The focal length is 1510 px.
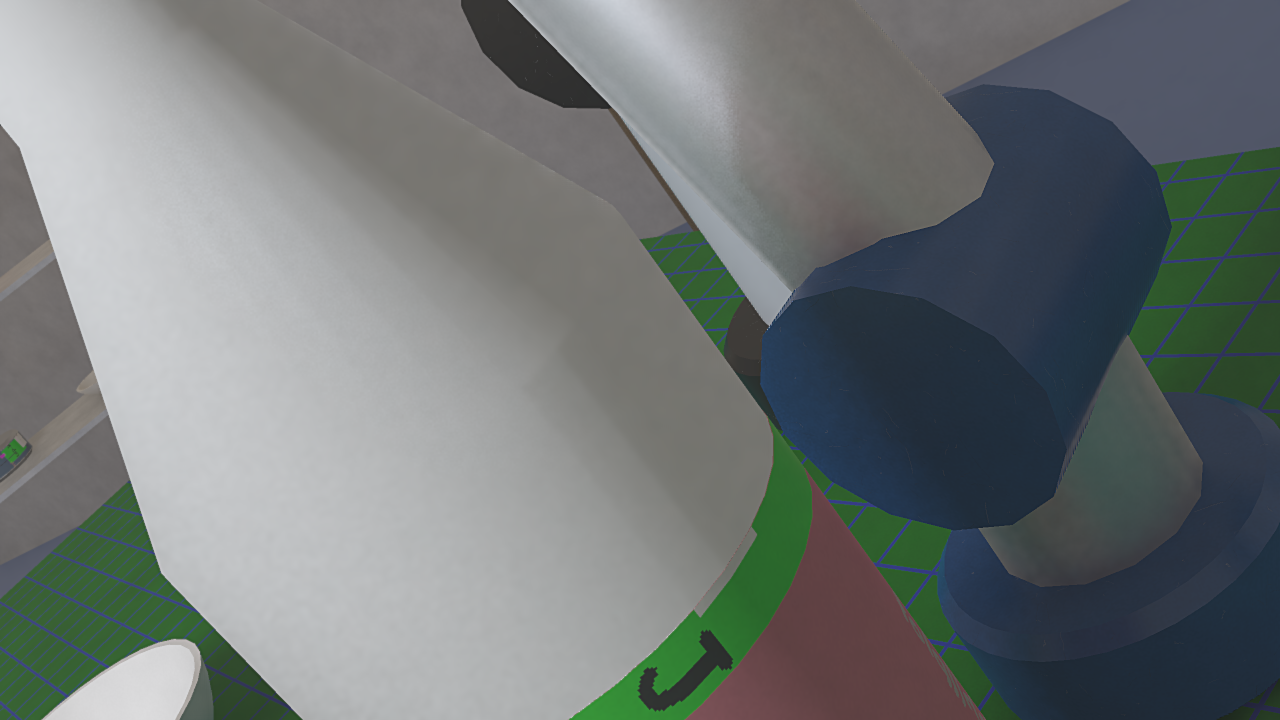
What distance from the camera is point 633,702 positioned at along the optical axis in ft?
0.590

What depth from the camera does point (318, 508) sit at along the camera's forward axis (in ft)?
0.548

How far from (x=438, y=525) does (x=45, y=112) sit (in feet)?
0.211

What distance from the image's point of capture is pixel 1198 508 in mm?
322

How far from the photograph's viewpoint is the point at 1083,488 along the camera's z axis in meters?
0.312

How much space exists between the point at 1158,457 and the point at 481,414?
197 millimetres

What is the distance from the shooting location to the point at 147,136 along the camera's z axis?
16.8 centimetres

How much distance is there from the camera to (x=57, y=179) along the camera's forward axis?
172 millimetres

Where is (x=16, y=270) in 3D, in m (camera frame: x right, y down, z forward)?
(-0.781, -0.112, 1.889)

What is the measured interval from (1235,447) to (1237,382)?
0.084 m

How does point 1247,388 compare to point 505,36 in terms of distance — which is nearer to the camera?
point 1247,388

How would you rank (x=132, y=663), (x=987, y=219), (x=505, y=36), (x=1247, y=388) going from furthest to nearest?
(x=132, y=663) > (x=505, y=36) > (x=1247, y=388) > (x=987, y=219)

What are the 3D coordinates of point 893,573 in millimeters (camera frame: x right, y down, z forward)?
(73, 61, 431)

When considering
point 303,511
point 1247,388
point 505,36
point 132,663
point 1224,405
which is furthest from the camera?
point 132,663

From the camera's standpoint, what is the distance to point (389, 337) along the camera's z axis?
0.548ft

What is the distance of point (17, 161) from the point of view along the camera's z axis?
322.9 centimetres

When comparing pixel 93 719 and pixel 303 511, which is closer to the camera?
pixel 303 511

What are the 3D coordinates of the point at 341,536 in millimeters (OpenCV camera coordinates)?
(-33, 20, 167)

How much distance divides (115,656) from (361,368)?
66.9cm

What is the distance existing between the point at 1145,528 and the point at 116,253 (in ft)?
0.745

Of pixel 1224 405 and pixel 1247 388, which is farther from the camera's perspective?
pixel 1247 388

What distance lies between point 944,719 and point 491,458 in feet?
0.276

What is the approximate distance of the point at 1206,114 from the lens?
2.013m
